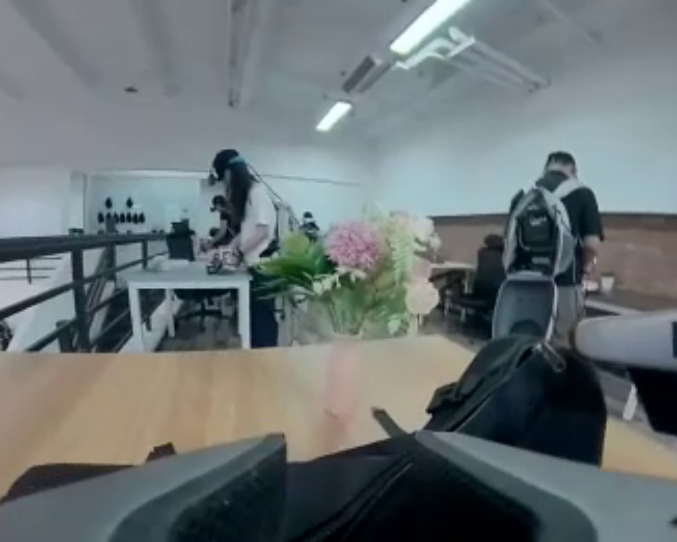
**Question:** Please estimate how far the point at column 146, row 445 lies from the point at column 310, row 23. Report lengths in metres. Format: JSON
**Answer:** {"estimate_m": 4.15}

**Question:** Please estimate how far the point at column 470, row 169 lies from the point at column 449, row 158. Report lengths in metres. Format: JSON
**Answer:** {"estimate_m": 0.45}

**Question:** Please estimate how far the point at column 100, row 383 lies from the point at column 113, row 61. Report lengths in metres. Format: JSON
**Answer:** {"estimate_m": 5.52}

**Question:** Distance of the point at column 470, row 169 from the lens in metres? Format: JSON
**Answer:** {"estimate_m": 3.73}

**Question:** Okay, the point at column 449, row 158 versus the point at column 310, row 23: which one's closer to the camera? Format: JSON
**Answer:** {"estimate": "point at column 310, row 23"}

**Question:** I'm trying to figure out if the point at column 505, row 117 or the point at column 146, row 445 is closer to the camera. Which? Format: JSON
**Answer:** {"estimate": "point at column 146, row 445"}

